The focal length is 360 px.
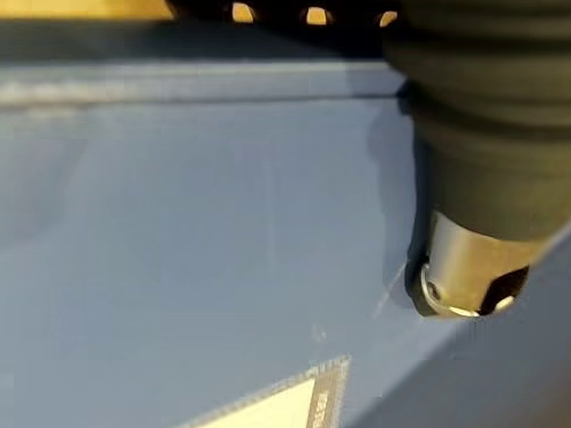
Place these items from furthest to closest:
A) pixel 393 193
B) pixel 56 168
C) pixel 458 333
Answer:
pixel 458 333, pixel 393 193, pixel 56 168

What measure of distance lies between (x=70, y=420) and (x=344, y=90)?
8.2cm

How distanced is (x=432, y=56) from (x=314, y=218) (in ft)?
0.12

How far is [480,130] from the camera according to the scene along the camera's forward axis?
0.201 feet

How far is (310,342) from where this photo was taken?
90mm

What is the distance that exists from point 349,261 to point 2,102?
66 millimetres

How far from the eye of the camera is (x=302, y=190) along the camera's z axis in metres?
0.07

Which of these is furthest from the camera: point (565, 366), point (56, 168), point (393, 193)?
point (565, 366)

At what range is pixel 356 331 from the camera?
9.5 centimetres

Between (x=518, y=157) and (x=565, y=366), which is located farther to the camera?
(x=565, y=366)

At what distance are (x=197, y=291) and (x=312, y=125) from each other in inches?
1.53

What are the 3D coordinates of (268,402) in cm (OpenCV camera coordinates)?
(-0.4, 4.8, 9.3)

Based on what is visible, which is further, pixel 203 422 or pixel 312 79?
pixel 203 422

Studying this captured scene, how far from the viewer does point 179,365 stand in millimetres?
78

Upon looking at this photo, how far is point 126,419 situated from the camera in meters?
0.08

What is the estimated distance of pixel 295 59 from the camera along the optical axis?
60mm

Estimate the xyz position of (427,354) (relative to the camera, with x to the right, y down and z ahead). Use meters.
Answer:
(0.045, 0.045, 0.111)

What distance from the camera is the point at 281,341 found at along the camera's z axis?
0.282ft

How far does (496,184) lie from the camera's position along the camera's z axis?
0.07 m

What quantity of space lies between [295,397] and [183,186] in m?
0.07

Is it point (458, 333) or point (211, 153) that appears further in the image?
point (458, 333)

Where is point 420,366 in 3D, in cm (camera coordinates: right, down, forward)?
(4.4, 4.9, 11.3)

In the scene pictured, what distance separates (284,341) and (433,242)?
43mm
